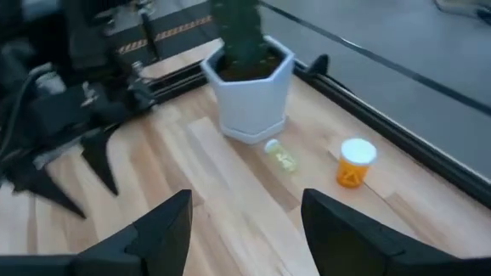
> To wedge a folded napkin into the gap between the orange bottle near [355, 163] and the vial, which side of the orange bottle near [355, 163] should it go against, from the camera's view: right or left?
left
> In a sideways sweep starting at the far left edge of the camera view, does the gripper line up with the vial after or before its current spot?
after
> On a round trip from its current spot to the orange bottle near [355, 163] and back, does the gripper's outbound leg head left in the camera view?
no
